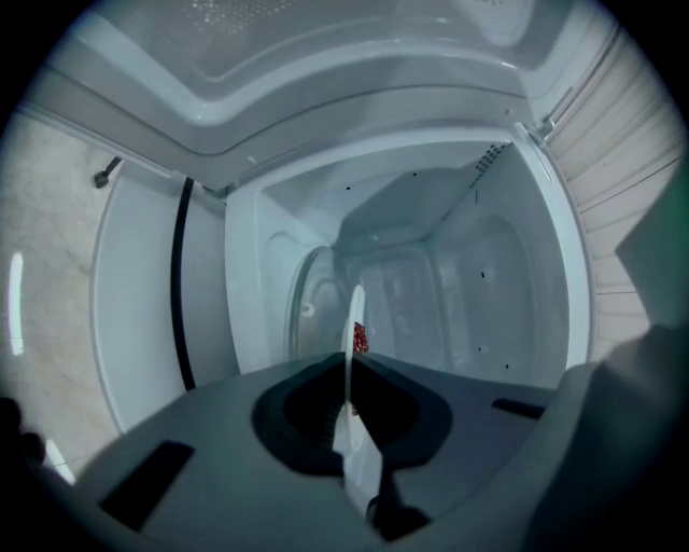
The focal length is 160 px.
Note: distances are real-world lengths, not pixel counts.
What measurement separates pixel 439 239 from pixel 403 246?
0.240ft

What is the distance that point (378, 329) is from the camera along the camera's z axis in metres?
0.323

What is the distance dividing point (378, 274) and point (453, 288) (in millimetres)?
143

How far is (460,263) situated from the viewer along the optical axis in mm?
212

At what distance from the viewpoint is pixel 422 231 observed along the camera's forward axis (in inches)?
9.89

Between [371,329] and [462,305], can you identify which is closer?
[462,305]

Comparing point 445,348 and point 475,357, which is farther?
point 445,348

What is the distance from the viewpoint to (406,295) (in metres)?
0.311

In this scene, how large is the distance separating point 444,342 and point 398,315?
4.22 inches

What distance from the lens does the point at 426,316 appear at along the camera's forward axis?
298 millimetres

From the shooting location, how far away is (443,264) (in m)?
0.259

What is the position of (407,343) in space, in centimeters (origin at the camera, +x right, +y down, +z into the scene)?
(12.8, 14.2, 30.7)

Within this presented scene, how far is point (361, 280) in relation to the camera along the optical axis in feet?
1.083

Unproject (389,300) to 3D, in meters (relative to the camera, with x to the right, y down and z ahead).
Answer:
(0.089, 0.052, 0.319)

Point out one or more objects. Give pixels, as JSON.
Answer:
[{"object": "plate", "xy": [350, 355]}]

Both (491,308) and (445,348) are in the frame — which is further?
(445,348)

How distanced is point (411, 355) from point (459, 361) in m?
0.095

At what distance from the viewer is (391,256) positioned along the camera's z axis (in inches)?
12.41
